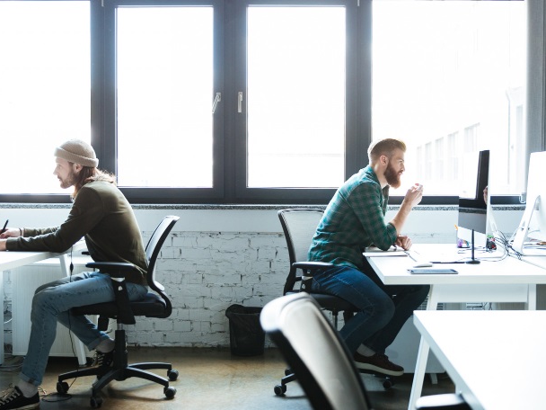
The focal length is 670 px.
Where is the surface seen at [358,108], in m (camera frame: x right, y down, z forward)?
(0.57, -0.64, 4.43)

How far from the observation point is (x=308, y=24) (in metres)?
4.51

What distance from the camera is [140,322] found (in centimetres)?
439

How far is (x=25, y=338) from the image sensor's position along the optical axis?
13.1 ft

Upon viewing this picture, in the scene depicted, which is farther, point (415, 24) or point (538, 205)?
point (415, 24)

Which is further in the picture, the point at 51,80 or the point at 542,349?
the point at 51,80

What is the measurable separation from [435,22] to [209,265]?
7.23 feet

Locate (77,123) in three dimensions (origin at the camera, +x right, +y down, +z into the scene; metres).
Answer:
(-1.31, -0.55, 4.59)

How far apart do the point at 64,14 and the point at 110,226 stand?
198 centimetres

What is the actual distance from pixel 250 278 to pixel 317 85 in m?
1.35

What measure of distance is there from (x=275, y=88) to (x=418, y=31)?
1027mm

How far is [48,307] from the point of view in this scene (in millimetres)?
3108

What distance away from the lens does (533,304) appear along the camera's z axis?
2657mm

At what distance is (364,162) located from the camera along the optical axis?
443cm

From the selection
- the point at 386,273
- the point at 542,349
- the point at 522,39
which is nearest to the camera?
the point at 542,349

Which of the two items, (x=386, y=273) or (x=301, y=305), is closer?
(x=301, y=305)

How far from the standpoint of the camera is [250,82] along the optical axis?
451 centimetres

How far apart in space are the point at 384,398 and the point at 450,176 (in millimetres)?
1899

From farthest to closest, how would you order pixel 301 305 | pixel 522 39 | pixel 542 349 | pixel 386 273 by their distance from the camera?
1. pixel 522 39
2. pixel 386 273
3. pixel 542 349
4. pixel 301 305

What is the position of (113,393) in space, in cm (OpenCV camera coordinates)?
(-79, 93, 338)

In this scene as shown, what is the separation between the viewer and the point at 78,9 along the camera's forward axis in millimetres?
4575

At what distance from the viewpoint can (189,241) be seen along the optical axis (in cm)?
438

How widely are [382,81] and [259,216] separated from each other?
1215mm
